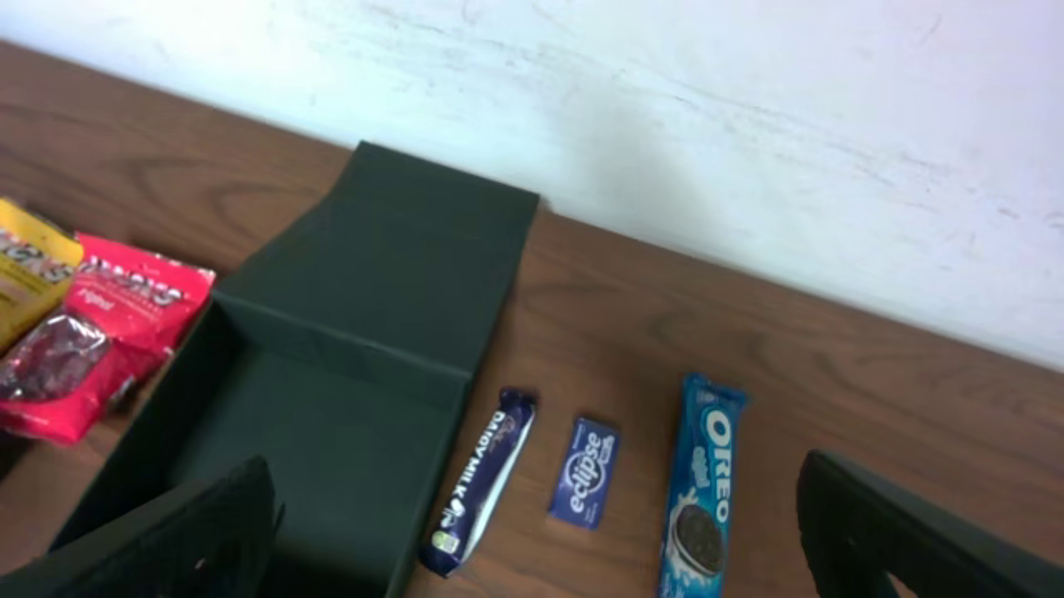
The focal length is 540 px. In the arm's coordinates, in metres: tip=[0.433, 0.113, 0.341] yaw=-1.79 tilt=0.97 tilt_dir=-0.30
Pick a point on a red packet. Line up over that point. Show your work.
Red packet: at (105, 339)
Going straight down, the gripper lands at: (470, 586)
Error right in the image ≈ -0.287 m
Error up in the image ≈ 0.160 m
Image right, in the arm's axes = (cos(yaw), sin(yaw)) = (cos(-1.79), sin(-1.79)) = (-0.217, -0.976)
Image up, in the arm's axes = (-sin(yaw), cos(yaw)) = (0.976, -0.217)
Move = error right * image right + error up * image up = -0.287 * (-0.217, -0.976) + 0.160 * (0.976, -0.217) = (0.218, 0.245) m
Target = tip + move = (0.433, 0.113) + (0.218, 0.245) = (0.651, 0.358) m
Distance to move = sqrt(0.218^2 + 0.245^2) = 0.328 m
Lined up before the move (within 0.02 m)? 0.328 >= 0.02, so no
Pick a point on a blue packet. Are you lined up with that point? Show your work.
Blue packet: at (695, 534)
Going straight down, the gripper lands at: (470, 586)
Error right in the image ≈ 0.162 m
Error up in the image ≈ 0.034 m
Image right, in the arm's axes = (cos(yaw), sin(yaw)) = (cos(-1.79), sin(-1.79)) = (-0.217, -0.976)
Image up, in the arm's axes = (-sin(yaw), cos(yaw)) = (0.976, -0.217)
Move = error right * image right + error up * image up = 0.162 * (-0.217, -0.976) + 0.034 * (0.976, -0.217) = (-0.002, -0.165) m
Target = tip + move = (0.433, 0.113) + (-0.002, -0.165) = (0.431, -0.052) m
Distance to move = sqrt((-0.002)^2 + (-0.165)^2) = 0.165 m
Lined up (within 0.02 m)? 0.165 >= 0.02, so no
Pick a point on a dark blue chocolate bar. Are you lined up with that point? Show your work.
Dark blue chocolate bar: at (489, 465)
Going straight down, the gripper lands at: (470, 586)
Error right in the image ≈ 0.009 m
Error up in the image ≈ 0.082 m
Image right, in the arm's axes = (cos(yaw), sin(yaw)) = (cos(-1.79), sin(-1.79)) = (-0.217, -0.976)
Image up, in the arm's axes = (-sin(yaw), cos(yaw)) = (0.976, -0.217)
Move = error right * image right + error up * image up = 0.009 * (-0.217, -0.976) + 0.082 * (0.976, -0.217) = (0.078, -0.027) m
Target = tip + move = (0.433, 0.113) + (0.078, -0.027) = (0.511, 0.086) m
Distance to move = sqrt(0.078^2 + (-0.027)^2) = 0.083 m
Lined up (within 0.02 m)? 0.083 >= 0.02, so no
